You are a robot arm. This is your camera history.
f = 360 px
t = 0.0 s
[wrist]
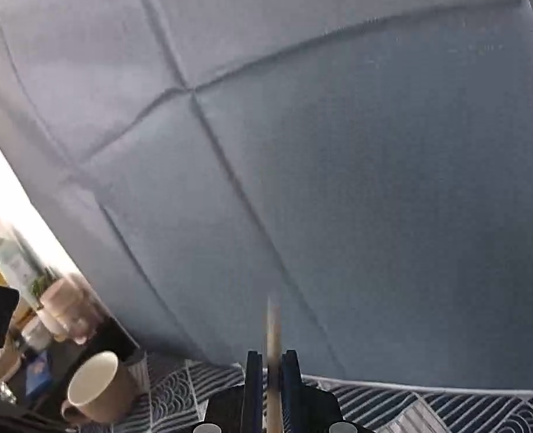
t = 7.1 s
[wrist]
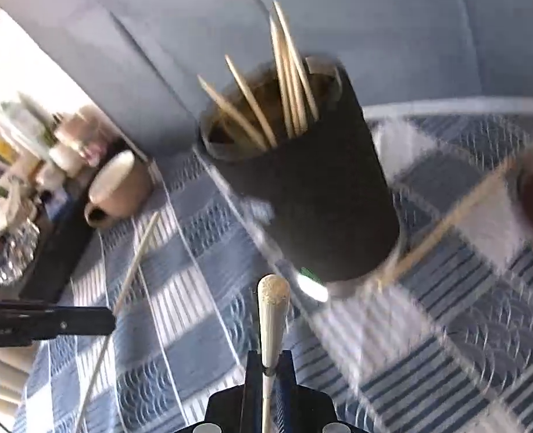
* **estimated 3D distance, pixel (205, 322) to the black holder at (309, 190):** 19.9 cm
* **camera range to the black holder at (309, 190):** 21.2 cm
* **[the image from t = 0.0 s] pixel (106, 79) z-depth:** 25.3 cm
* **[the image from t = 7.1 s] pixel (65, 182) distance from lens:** 65.4 cm
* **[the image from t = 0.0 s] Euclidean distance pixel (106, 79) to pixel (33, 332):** 53.5 cm
